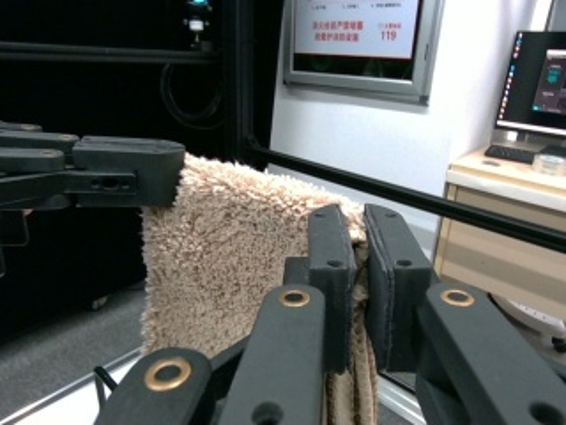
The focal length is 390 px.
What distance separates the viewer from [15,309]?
1416mm

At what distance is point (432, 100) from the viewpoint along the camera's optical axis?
1170 mm

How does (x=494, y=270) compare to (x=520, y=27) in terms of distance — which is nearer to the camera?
(x=494, y=270)

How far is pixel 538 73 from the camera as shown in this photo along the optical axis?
4.203 feet

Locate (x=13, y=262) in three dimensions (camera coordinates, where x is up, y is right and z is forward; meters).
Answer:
(-0.169, -0.896, 1.363)

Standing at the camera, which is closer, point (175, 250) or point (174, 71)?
point (175, 250)

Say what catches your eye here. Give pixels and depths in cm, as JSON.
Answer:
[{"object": "towel", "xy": [227, 257], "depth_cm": 16.6}]

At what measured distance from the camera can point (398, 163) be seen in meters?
1.31

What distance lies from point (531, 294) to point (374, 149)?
0.70 metres

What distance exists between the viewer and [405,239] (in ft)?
0.29

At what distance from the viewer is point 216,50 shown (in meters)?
1.33

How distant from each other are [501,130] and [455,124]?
42.2 centimetres

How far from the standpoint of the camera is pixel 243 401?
1.89 inches

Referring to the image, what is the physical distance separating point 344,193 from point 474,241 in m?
0.53

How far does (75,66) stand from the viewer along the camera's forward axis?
3.756ft

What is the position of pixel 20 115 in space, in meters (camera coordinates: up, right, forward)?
(0.259, -0.700, 1.091)

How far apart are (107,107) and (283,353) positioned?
134.3cm

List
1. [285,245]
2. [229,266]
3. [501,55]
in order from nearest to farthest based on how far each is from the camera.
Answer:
[285,245] → [229,266] → [501,55]
